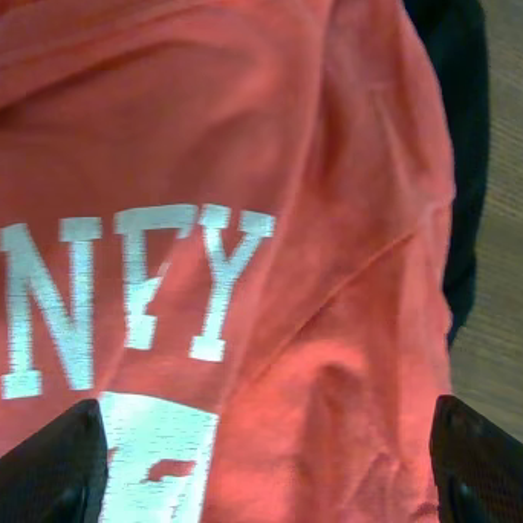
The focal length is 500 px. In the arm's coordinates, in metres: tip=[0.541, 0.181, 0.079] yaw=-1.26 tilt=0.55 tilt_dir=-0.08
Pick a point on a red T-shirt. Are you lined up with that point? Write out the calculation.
Red T-shirt: pixel (120, 188)
Spot straight below the gripper: (232, 379)
Offset right in the picture ≈ -0.030 m
Offset up in the picture ≈ 0.050 m
Picture right, in the arm's axes = (cos(yaw), sin(yaw)) = (cos(-1.26), sin(-1.26)) = (0.306, -0.952)
Picture up, in the arm's axes = (-sin(yaw), cos(yaw)) = (0.952, 0.306)
Move = offset right × picture right + offset up × picture up = -0.030 × (0.306, -0.952) + 0.050 × (0.952, 0.306) = (0.038, 0.044) m
Goal = tip + move = (0.541, 0.181) + (0.038, 0.044) = (0.579, 0.225) m
Distance to move = √(0.038² + 0.044²) = 0.058 m
Lined up (within 0.02 m)? 0.058 ≥ 0.02, so no
